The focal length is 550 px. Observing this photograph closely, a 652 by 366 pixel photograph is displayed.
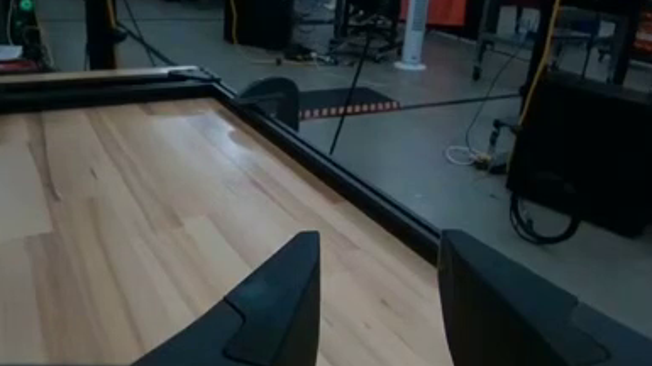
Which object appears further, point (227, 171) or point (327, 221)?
point (227, 171)

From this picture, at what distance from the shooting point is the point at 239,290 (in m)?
0.079

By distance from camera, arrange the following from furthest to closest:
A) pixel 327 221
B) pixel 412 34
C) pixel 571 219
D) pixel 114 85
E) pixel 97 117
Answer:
1. pixel 412 34
2. pixel 571 219
3. pixel 114 85
4. pixel 97 117
5. pixel 327 221

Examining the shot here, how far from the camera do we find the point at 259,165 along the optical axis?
1.950 ft

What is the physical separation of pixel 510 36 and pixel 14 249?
171.45 inches

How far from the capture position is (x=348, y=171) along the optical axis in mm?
563

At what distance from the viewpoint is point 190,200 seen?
1.652 ft

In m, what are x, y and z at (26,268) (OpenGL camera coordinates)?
(-0.211, -0.060, -0.385)

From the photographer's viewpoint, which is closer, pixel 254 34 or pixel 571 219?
pixel 571 219

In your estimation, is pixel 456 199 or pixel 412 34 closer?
pixel 456 199

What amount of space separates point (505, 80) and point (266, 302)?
4.346 meters

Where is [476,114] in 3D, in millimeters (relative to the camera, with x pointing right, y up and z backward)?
(942, 431, -3432)

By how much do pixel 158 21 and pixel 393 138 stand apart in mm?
2591

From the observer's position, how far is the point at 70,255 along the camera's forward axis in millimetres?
405

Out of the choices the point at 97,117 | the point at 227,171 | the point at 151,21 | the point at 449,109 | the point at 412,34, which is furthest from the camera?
the point at 151,21

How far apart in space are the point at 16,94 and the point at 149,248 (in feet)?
1.312

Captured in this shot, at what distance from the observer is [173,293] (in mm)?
375

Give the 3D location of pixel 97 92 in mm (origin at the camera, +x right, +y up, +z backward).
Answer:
(-307, 122, -729)

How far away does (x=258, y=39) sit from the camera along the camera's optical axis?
4.288 m

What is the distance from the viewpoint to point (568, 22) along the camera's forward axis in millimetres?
3082

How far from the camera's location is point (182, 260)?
415mm

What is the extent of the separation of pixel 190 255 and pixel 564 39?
2.919 m

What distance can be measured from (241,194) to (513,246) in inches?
66.04
